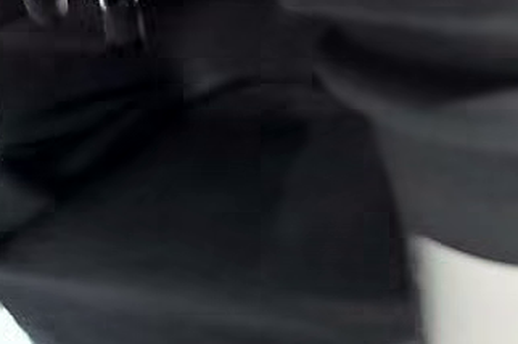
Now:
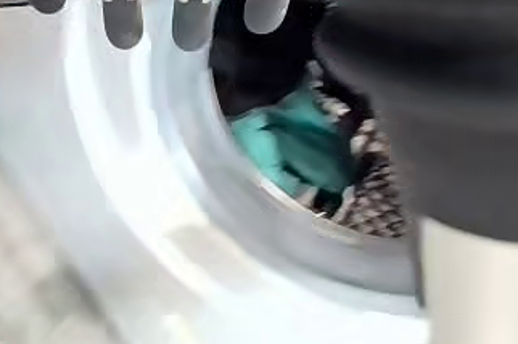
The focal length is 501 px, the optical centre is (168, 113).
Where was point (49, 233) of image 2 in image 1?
out of view
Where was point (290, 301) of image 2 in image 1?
out of view
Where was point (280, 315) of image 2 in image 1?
out of view
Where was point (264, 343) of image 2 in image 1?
out of view
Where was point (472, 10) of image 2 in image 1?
on the gripper
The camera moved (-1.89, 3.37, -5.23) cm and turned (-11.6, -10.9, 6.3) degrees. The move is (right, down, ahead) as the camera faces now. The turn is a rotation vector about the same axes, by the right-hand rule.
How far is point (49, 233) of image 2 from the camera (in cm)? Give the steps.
Match in image 1: out of view, so can't triangulate
Estimated depth ≈ 59.0 cm
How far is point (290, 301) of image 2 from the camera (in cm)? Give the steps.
Match in image 1: out of view, so can't triangulate
Estimated depth ≈ 44.3 cm
